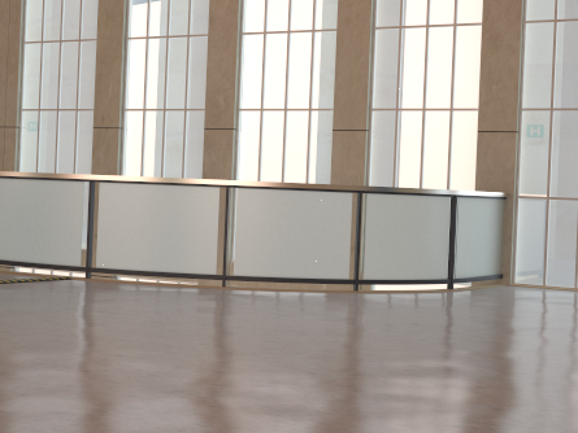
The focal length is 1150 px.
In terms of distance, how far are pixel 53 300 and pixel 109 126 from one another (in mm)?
11746

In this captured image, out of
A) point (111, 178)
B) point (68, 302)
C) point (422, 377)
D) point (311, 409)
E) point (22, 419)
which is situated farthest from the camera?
point (111, 178)

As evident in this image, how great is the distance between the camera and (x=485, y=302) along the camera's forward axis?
1803 cm

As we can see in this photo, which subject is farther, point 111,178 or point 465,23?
point 465,23

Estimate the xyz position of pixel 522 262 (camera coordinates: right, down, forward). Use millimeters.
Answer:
(4469, 880, 21827)

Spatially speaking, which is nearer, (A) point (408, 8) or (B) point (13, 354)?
(B) point (13, 354)

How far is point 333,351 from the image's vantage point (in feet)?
38.7

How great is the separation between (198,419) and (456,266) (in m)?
12.6

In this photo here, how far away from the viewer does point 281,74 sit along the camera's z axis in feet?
81.2

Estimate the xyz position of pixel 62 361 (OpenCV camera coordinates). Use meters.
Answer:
(-2.05, 1.31, 10.54)

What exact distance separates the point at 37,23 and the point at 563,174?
14049mm

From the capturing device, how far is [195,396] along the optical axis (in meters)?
9.02

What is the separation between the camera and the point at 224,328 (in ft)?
44.0

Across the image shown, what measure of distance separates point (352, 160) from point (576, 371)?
13.0 meters

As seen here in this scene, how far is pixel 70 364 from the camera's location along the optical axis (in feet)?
33.9

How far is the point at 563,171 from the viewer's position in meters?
21.4

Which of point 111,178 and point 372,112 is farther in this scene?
point 372,112

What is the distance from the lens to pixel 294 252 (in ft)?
61.8

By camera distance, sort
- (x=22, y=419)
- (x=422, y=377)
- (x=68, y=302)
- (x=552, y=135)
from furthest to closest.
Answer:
(x=552, y=135)
(x=68, y=302)
(x=422, y=377)
(x=22, y=419)

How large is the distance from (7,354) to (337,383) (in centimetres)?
318

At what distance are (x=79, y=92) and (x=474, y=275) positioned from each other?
11.7 m

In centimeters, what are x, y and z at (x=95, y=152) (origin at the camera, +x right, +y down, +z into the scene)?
(-458, -153, 2739)

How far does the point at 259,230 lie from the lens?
61.7 ft
